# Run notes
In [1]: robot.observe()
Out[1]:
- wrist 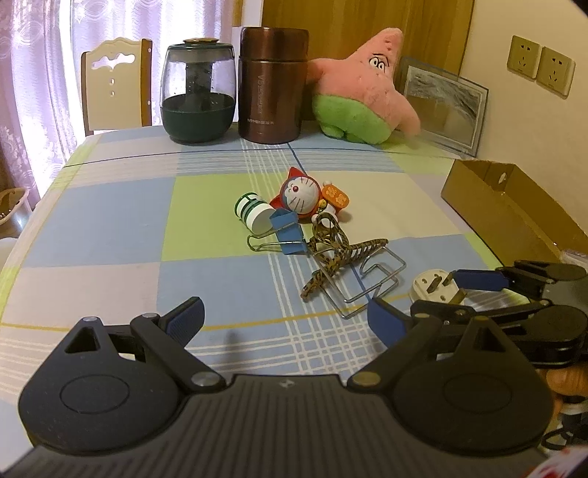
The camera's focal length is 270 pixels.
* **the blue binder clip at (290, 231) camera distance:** 0.24 m
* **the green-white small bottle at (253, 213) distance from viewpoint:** 0.25 m
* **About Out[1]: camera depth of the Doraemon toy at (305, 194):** 0.27 m
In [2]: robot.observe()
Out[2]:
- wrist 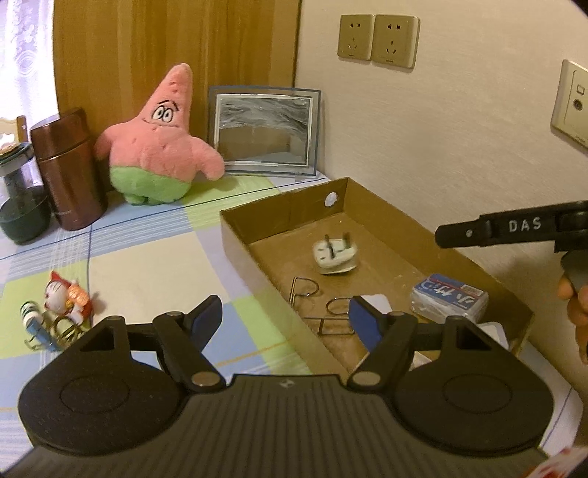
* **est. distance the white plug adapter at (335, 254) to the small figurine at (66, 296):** 0.33 m
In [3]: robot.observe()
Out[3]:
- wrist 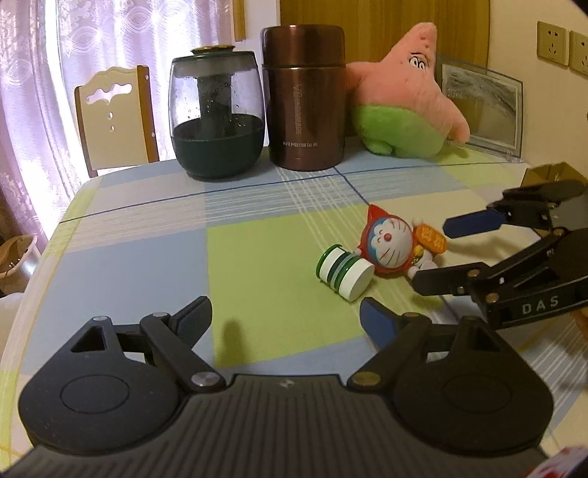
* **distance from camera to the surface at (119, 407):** 0.04 m
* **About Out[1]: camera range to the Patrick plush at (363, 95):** 0.39 m
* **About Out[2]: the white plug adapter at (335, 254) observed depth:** 0.33 m
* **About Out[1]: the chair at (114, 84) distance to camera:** 0.80 m
